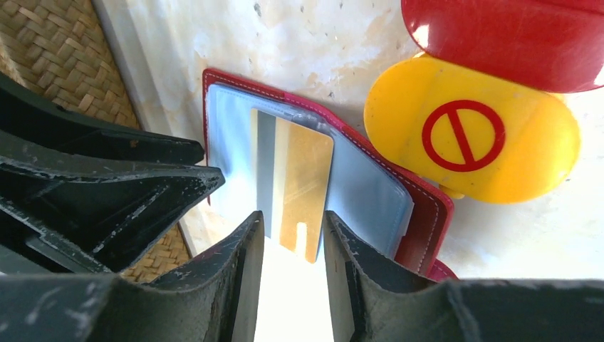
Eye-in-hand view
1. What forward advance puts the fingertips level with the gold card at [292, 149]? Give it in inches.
1.3 in
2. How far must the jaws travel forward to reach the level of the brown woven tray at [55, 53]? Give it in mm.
104 mm
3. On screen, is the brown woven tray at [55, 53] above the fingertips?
yes
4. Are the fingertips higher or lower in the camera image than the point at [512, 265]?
higher
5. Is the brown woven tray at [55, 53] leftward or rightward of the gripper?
left
